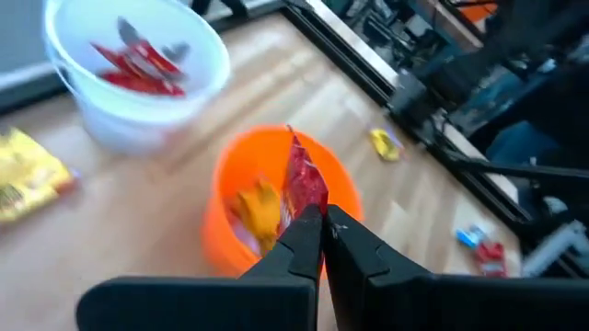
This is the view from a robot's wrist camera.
Looking at this photo, what's the depth of the point at [118, 41]? Reply in plain English.
The point at [118, 41] sits about 32.1 cm away.
Judge whether the point at [493, 41] lies more than 30 cm away from the camera.
yes
Tell me the distance from the viewpoint to the point at [354, 160]. Reply in plain English.
The camera is 51.3 cm from the point at [354, 160].
Do you think the point at [227, 85] or the point at [116, 43] is closer to the camera? Reply in plain English.
The point at [116, 43].
Roughly how much farther back than the point at [422, 307] is the point at [307, 142]? Reply in plain English.
Estimated 27.1 cm.
